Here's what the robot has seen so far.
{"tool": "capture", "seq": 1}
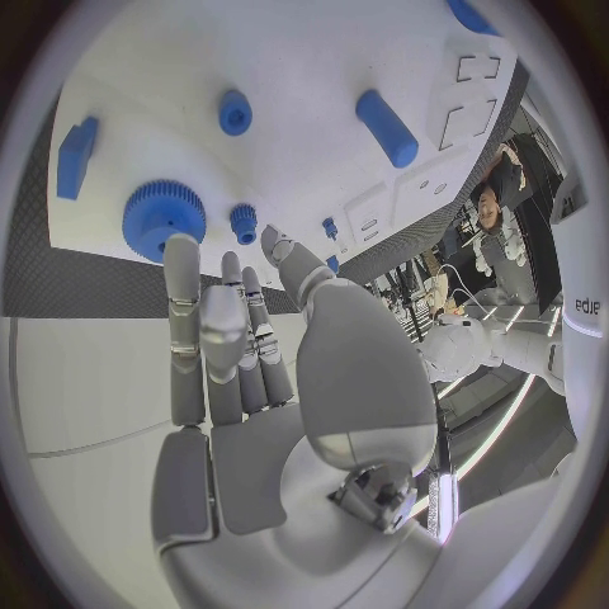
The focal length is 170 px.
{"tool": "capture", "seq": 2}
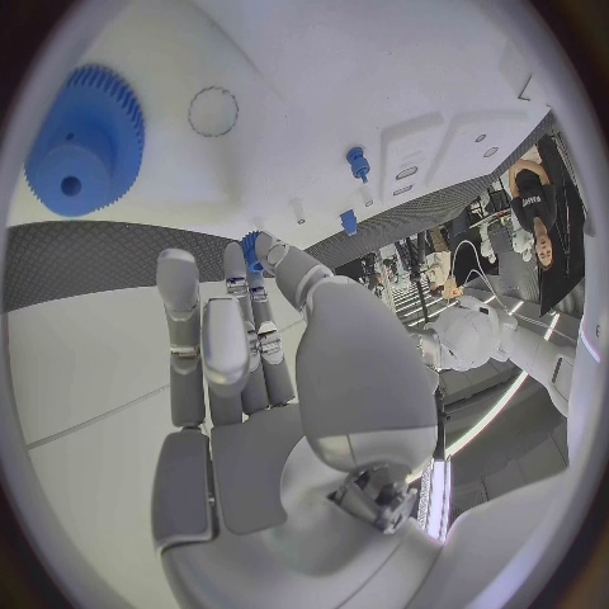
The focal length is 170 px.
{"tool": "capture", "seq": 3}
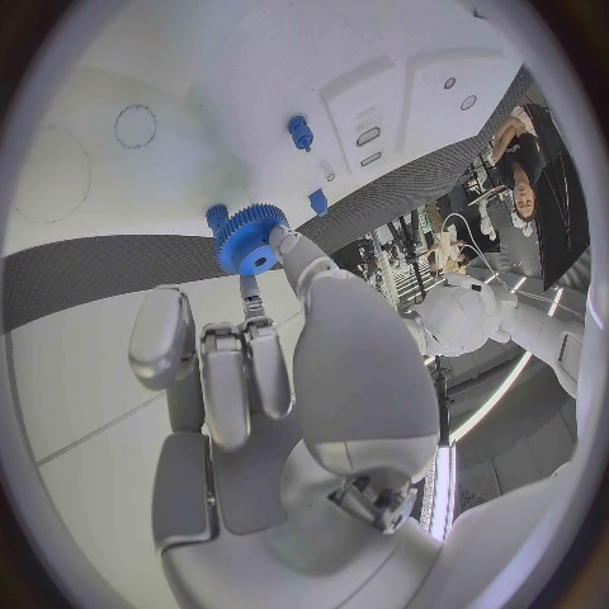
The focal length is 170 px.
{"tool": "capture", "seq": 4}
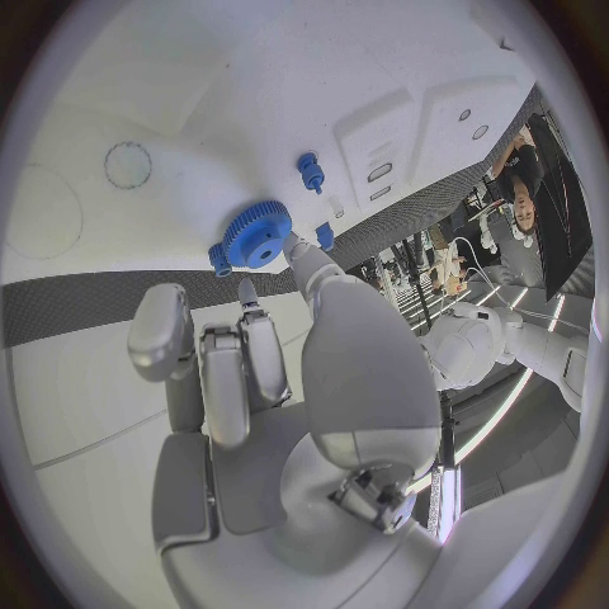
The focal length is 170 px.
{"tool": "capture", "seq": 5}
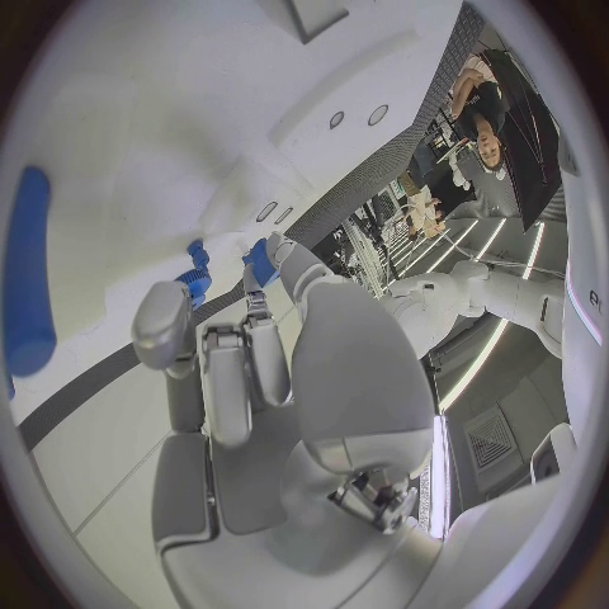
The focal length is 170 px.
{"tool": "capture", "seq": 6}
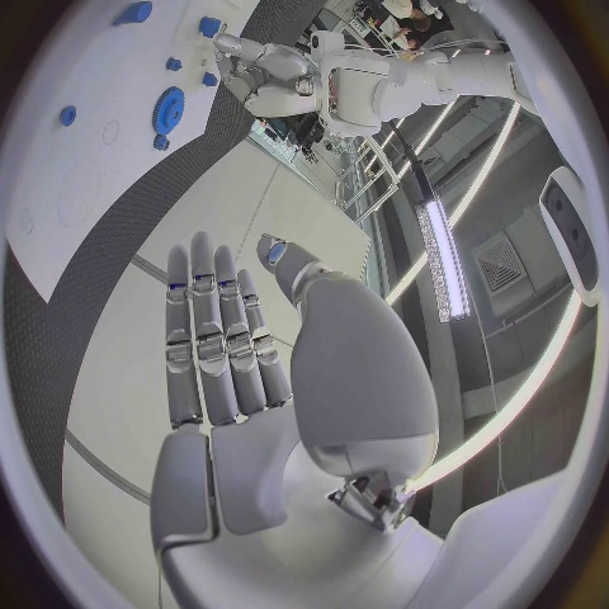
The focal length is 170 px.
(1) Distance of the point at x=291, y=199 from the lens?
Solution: 125.5 cm
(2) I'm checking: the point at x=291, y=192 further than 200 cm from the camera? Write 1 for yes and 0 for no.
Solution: 0
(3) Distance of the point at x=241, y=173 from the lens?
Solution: 113.4 cm
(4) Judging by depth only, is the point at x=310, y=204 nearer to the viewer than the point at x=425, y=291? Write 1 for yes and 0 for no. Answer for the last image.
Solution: 1
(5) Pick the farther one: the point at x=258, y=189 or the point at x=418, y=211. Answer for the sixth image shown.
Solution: the point at x=258, y=189
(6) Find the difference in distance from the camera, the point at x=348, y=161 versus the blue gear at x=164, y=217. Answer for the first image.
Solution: 3.1 cm
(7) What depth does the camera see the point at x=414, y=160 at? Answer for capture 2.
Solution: 11.5 cm
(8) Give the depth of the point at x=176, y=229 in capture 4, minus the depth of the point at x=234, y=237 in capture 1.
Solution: -5.7 cm
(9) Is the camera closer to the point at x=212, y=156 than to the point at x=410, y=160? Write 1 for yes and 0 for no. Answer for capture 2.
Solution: 1
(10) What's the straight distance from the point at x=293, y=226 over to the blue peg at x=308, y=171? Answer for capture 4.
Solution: 8.2 cm
